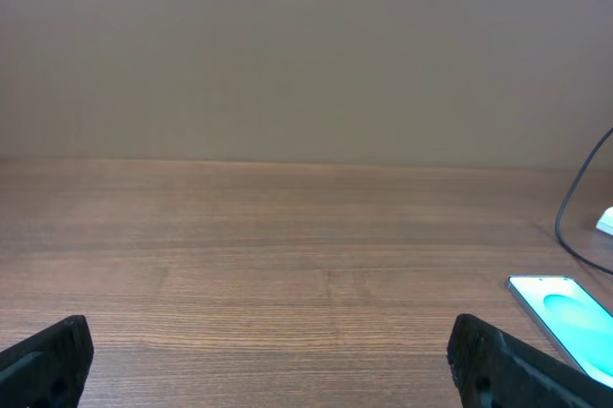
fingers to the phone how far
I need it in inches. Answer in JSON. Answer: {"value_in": 14.0}
